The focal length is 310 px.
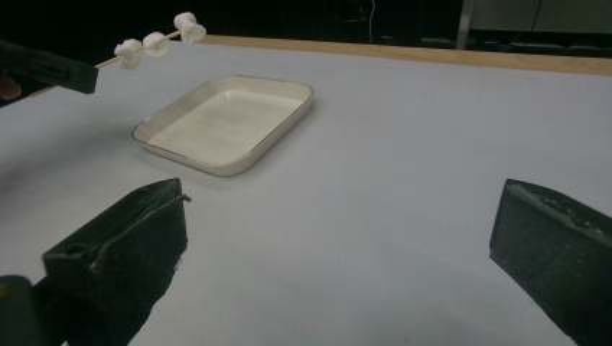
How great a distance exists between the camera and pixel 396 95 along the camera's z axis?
33.3cm

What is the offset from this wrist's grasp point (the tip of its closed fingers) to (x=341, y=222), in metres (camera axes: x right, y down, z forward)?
(0.015, 0.027, 0.099)

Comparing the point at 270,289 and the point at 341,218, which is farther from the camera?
the point at 341,218

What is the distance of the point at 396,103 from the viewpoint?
12.63 inches

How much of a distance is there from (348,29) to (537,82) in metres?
1.55

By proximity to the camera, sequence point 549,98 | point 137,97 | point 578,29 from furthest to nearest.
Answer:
1. point 578,29
2. point 137,97
3. point 549,98

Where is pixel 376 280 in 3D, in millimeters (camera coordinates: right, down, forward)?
(40, 61, 176)

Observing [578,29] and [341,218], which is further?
[578,29]

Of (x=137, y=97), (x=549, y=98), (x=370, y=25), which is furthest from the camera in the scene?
(x=370, y=25)

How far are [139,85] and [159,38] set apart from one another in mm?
228

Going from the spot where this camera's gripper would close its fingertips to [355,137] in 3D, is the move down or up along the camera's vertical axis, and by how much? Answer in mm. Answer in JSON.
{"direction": "up", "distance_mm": 38}

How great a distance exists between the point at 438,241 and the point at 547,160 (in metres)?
0.12

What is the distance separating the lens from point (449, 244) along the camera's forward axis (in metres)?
0.19

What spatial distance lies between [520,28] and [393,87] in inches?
58.87

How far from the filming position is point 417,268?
177 mm

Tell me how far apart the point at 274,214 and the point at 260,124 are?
0.12 meters

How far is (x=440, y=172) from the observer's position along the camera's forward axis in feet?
0.77

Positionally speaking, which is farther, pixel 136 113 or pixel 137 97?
pixel 137 97

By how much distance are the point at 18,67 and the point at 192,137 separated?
0.466 feet

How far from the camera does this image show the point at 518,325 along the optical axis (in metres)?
0.15

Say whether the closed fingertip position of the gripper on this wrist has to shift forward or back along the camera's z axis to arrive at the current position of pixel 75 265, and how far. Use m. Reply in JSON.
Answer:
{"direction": "back", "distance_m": 0.060}

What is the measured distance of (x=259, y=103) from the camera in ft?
1.18

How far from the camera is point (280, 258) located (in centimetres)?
19.6

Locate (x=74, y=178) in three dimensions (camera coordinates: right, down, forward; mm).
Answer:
(-222, 5, 299)

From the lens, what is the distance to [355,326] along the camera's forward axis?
158 millimetres

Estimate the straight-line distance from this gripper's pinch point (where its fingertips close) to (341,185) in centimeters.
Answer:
12.8

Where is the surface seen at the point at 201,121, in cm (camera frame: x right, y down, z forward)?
(-11.5, -5.6, 34.6)
